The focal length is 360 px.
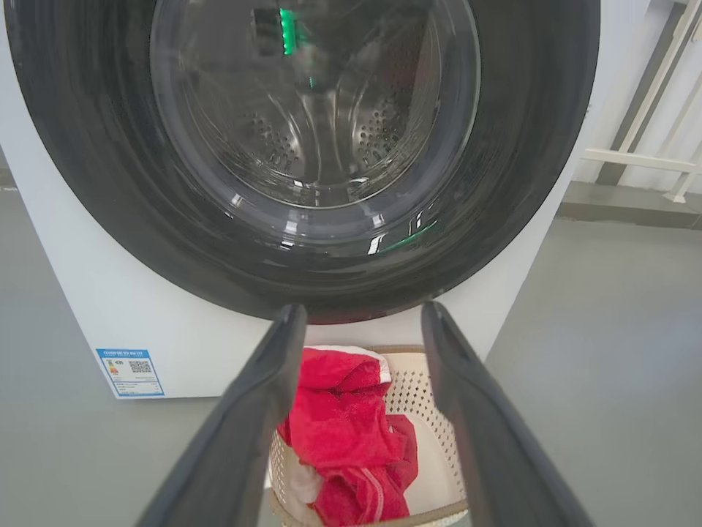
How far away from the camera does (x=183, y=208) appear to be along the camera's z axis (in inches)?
13.89

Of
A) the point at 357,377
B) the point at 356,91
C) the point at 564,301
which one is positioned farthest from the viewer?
the point at 564,301

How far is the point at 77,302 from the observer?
43.1 cm

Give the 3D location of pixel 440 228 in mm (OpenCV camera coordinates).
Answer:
(99, -37, 383)

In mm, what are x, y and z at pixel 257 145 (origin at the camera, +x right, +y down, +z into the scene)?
(-99, -127, 382)

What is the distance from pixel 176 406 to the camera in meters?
0.56

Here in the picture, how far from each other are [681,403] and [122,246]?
0.95 m

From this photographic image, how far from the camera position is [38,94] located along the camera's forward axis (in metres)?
0.27

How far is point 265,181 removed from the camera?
0.40 metres

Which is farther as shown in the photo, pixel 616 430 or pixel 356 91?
pixel 616 430

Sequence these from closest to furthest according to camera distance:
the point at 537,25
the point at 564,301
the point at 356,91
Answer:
the point at 537,25, the point at 356,91, the point at 564,301

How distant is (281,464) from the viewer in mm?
412

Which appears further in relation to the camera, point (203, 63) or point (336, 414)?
point (336, 414)

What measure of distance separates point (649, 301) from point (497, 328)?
671 mm

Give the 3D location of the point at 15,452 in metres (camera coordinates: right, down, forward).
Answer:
(-0.461, 0.261, 0.485)

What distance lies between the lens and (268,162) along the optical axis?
39.3 cm

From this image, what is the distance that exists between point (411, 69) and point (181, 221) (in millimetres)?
268

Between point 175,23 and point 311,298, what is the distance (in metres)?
0.29

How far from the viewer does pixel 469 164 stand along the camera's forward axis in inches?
13.80

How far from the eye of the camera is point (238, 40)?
1.048 ft

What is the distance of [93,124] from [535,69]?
0.38 metres

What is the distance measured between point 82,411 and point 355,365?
0.43 meters

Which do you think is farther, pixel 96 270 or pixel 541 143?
pixel 96 270
